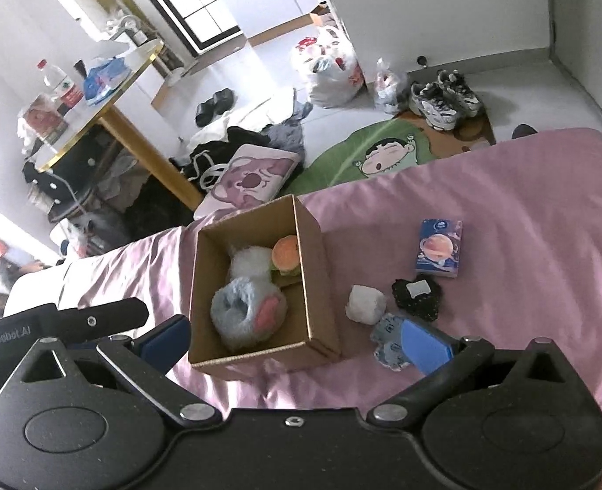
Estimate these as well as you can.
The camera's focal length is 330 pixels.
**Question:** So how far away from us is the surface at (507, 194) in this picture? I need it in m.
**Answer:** Roughly 0.357 m.

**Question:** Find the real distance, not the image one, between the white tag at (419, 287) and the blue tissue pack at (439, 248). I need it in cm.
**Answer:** Roughly 5.3 cm.

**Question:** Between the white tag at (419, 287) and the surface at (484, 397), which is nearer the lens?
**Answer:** The surface at (484, 397) is closest.

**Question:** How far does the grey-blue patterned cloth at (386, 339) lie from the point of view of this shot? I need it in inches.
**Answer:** Looks like 13.2 in.

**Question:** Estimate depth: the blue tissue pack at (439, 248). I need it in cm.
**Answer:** Maybe 36.1 cm.

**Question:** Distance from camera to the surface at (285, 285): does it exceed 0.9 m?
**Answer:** Nope.

